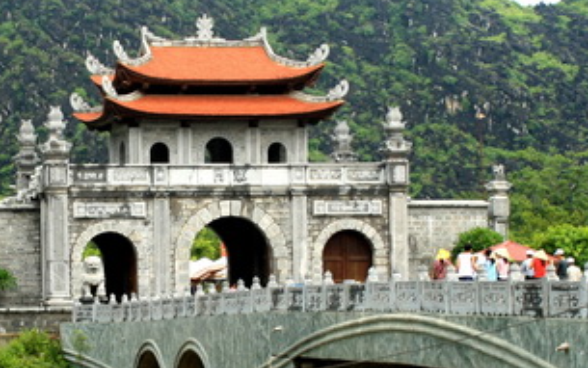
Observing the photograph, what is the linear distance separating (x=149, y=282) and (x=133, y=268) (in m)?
1.43

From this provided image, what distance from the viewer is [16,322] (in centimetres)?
3294

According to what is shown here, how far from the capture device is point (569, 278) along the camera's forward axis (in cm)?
1620

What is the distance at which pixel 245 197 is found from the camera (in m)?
35.8

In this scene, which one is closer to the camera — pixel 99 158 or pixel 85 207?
pixel 85 207

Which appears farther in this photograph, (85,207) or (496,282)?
(85,207)

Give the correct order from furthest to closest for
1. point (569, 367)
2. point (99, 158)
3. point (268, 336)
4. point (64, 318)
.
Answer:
point (99, 158), point (64, 318), point (268, 336), point (569, 367)

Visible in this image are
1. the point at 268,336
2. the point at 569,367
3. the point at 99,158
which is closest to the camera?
the point at 569,367

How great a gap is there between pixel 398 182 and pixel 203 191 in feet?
17.1

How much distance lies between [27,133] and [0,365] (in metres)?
12.1

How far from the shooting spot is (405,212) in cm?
3638

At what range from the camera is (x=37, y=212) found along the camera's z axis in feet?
119

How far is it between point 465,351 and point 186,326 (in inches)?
407

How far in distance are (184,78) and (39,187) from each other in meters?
4.97

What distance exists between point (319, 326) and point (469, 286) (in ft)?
14.2

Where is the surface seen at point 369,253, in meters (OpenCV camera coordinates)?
(2.03, 1.89, 36.85)

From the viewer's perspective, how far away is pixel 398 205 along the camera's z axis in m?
36.2

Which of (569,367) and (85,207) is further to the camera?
(85,207)

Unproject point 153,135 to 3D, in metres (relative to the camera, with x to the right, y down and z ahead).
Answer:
(-3.87, -1.33, 37.07)

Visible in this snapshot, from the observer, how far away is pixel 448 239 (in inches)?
1490

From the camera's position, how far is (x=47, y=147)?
34.9m

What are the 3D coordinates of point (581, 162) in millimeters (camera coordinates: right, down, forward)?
(16494, -1168, 79981)

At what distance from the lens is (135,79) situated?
120ft
